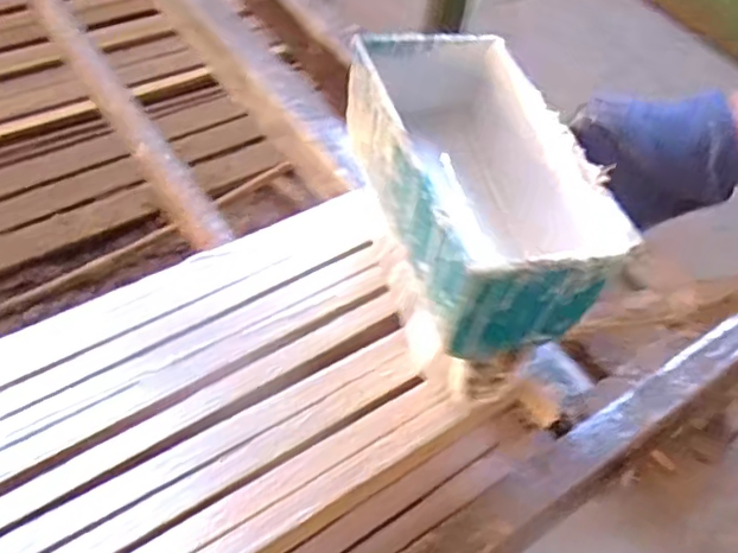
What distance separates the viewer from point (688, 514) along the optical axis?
1.360 meters

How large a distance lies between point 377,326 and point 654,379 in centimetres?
22.9

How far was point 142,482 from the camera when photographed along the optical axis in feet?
1.309

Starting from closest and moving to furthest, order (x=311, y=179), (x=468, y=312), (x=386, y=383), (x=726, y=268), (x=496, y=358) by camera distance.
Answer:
(x=468, y=312) → (x=496, y=358) → (x=386, y=383) → (x=311, y=179) → (x=726, y=268)

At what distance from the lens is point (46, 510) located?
38.2 centimetres

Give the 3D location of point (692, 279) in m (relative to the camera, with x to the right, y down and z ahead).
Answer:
(0.634, 0.006, 1.361)

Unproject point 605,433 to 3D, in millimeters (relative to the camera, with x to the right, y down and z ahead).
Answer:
(171, 114, 501)

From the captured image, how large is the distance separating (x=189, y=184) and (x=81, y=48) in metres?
0.238

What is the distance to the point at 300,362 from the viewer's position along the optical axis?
454 mm

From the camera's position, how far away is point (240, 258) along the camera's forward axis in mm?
503

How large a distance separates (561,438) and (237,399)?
0.232 metres

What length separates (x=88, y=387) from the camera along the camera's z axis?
1.405 ft

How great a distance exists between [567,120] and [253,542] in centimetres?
30.0

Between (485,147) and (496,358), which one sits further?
(485,147)

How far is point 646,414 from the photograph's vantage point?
1.671 ft

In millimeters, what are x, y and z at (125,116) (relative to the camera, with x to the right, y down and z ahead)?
(-250, -163, 710)

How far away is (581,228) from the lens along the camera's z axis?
37.5 centimetres

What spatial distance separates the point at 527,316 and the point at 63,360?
0.291 meters

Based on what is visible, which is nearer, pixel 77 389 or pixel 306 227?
pixel 77 389

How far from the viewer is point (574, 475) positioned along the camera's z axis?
1.553ft

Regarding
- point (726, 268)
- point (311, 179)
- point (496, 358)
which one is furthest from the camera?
point (726, 268)

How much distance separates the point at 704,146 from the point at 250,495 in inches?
12.91
